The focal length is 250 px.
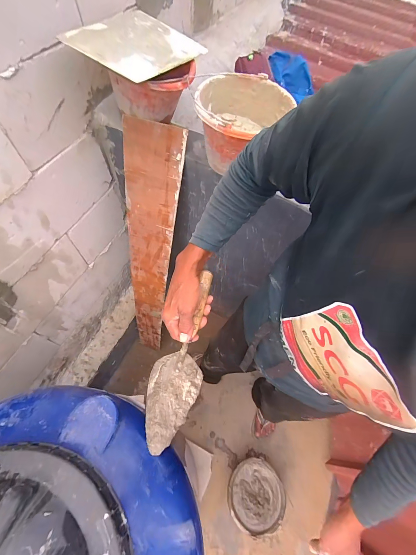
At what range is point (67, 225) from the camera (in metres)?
0.82

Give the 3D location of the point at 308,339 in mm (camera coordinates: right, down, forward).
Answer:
(132, 82, 334)

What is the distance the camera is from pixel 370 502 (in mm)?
430

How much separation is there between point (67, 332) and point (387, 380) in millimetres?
1095

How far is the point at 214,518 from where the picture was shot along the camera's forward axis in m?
1.10

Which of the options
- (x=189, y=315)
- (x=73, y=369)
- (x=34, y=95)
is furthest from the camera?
(x=73, y=369)

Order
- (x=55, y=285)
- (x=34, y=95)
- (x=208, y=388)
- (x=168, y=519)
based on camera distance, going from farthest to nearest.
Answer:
(x=208, y=388) → (x=55, y=285) → (x=34, y=95) → (x=168, y=519)

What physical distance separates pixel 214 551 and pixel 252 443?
16.46 inches

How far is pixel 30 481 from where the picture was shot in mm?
425

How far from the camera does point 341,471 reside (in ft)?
3.38

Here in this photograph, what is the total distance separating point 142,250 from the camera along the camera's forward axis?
3.165 ft

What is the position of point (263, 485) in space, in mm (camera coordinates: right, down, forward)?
(230, 855, 1042)

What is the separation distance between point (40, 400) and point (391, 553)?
1.07 meters

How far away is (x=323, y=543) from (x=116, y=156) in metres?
1.08

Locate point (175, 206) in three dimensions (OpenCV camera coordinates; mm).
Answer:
(-104, -228, 812)

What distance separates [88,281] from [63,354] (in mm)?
332

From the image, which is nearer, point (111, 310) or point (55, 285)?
point (55, 285)

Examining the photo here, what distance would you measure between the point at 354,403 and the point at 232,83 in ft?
2.37

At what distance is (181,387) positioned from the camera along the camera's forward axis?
0.45 meters

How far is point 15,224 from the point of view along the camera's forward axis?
65.6 cm

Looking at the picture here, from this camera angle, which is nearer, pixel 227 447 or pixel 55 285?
pixel 55 285

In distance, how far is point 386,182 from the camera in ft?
0.60

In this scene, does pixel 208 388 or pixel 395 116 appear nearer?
pixel 395 116
